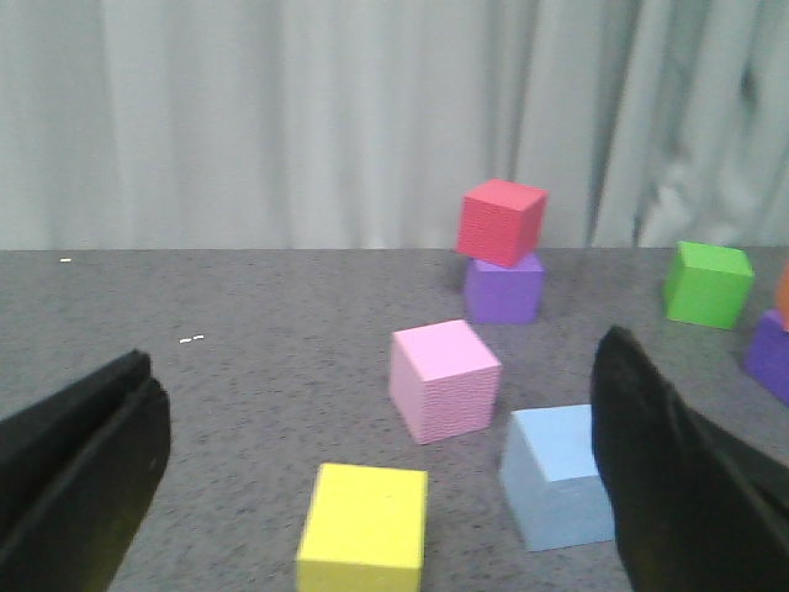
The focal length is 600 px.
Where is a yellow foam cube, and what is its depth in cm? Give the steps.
Pixel: (363, 537)
Edge pixels: (304, 526), (424, 534)
Size in the image = √((424 - 304)² + (534 - 526)²) = 120 px
Actual size ≈ 6.0 cm
Depth = focal length · actual size / size in the image = 600 · 6.0 / 120 = 30.0 cm
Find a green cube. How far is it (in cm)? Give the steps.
Pixel: (708, 284)
Edge pixels: (701, 325), (715, 246)
Size in the image = √((715 - 701)² + (325 - 246)²) = 80 px
Actual size ≈ 8.1 cm
Depth = focal length · actual size / size in the image = 600 · 8.1 / 80 = 60.8 cm
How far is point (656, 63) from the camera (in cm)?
64.0
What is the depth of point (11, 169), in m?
0.639
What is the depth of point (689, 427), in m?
0.077
